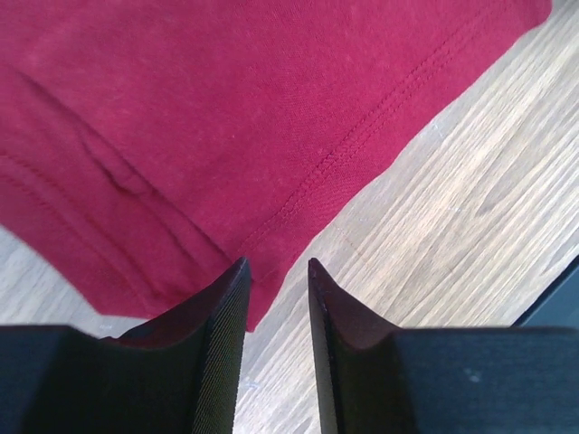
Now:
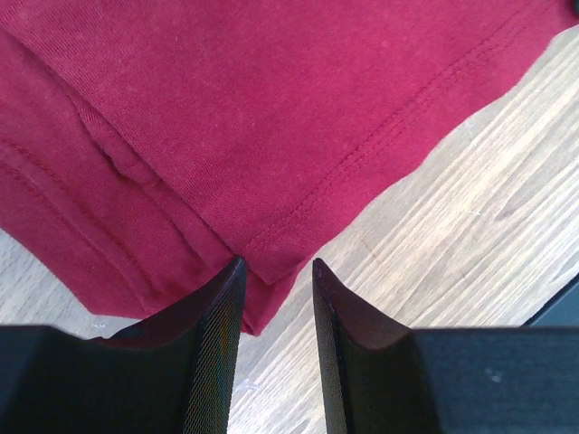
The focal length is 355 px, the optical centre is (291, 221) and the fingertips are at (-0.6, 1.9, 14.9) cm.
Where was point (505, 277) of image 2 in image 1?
[493, 270]
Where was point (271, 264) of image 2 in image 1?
[259, 264]
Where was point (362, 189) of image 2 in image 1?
[339, 189]
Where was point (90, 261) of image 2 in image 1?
[97, 266]
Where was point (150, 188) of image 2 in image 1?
[146, 198]
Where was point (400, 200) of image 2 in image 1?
[379, 199]
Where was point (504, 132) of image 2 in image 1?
[473, 132]
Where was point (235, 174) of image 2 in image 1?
[221, 181]
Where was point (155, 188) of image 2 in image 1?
[150, 197]
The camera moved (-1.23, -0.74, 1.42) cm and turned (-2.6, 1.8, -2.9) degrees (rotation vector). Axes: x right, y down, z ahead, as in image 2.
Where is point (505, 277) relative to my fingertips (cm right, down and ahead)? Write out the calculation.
Same point in image 1: (493, 270)
Lens distortion: small
Without the rotation = (493, 270) rotated by (2.6, -1.8, 2.9) degrees = (475, 263)
Shift in x = 475 - 505 = -30 px
Pixels from centre = 475 - 291 = 184 px
Depth = (focal length * move right - pixels from centre * move ahead) / shift = (355 * (-1.23) - 184 * 1.42) / (-30) = (-436.65 - 261.28) / (-30) = -697.93 / (-30) = 23.3 cm
Right of the camera ≈ 14.2 cm
Down from the camera ≈ 3.7 cm
From the fingertips = (right, down, depth) - fingertips = (14.2, 3.7, 23.3) - (-0.6, 1.9, 14.9) = (14.8, 1.8, 8.4) cm
Between the fingers? no
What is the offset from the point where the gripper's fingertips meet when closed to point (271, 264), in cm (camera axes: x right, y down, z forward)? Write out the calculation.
Same point in image 1: (259, 264)
Lens distortion: small
Without the rotation = (259, 264) rotated by (2.6, -1.8, 2.9) degrees = (246, 246)
Shift in x = 246 - 271 = -25 px
Pixels from centre = 246 - 291 = -45 px
Depth = (focal length * move right - pixels from centre * move ahead) / shift = (355 * (-1.23) - (-45) * 1.42) / (-25) = (-436.65 - (-63.9)) / (-25) = -372.75 / (-25) = 14.9 cm
Right of the camera = (x - centre x) * depth / focal length = (271 - 291) * 14.9 / 355 = -0.8 cm
Down from the camera = (y - centre y) * depth / focal length = (264 - 221) * 14.9 / 355 = 1.8 cm
From the fingertips = (right, down, depth) - fingertips = (-0.8, 1.8, 14.9) - (-0.6, 1.9, 14.9) = (-0.2, -0.1, 0.0) cm
Between the fingers? yes
